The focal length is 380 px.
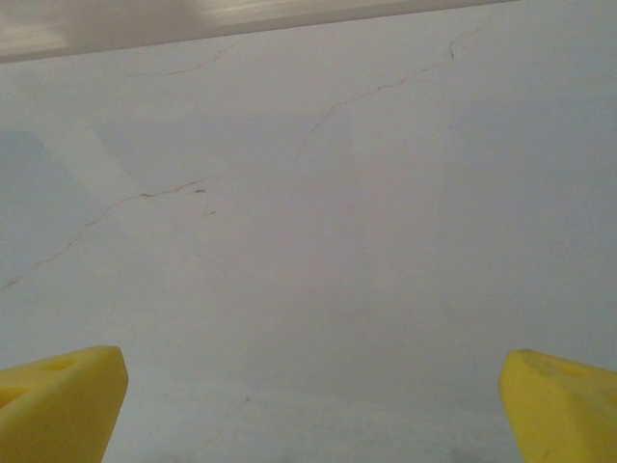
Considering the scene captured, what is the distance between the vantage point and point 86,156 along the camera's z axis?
30.9 centimetres

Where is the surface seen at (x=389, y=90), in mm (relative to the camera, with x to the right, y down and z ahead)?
(62, -106, 282)

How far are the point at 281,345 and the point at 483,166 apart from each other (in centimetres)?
15.2

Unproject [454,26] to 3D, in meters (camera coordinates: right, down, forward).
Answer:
(0.126, -0.175, 0.321)

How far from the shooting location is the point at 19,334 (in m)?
0.211

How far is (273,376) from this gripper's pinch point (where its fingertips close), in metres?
0.082

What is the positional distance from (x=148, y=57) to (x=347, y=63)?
22.6cm

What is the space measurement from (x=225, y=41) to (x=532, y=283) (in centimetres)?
36.2

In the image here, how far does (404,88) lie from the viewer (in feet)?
0.920

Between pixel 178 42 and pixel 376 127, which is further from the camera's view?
pixel 178 42

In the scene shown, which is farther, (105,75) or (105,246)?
(105,75)

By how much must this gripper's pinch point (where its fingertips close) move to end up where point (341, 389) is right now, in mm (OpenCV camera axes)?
(13, 33, 65)

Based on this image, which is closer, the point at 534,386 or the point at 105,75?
the point at 534,386

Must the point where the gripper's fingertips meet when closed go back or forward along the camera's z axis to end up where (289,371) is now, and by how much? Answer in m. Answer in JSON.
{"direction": "forward", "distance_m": 0.074}

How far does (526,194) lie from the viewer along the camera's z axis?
0.201 meters

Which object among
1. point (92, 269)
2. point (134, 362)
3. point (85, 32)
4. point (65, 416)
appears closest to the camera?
point (65, 416)

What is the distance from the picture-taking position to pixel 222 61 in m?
0.365

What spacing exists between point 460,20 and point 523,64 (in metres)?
0.085

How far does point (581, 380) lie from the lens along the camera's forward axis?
0.073m

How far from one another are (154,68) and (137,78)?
21 millimetres

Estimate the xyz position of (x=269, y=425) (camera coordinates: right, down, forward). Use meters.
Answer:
(-0.015, 0.081, 0.156)

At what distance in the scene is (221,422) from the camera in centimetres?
16.1

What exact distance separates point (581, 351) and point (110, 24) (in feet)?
1.781

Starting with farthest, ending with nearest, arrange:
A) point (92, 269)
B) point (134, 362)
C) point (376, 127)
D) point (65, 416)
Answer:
point (376, 127)
point (92, 269)
point (134, 362)
point (65, 416)

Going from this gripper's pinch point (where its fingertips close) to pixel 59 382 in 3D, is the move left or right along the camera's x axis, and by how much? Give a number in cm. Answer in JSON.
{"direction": "left", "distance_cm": 4.9}

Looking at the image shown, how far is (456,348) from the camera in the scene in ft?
0.526

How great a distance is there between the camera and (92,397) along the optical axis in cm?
8.1
